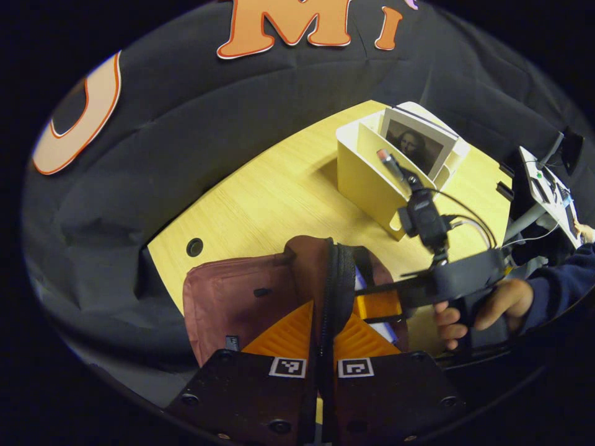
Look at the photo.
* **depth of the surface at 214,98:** 12in
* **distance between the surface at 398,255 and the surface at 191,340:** 19in
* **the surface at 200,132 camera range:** 15in
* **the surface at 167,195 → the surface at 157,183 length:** 2in
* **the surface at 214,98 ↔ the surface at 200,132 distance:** 4in
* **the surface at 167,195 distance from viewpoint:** 17in
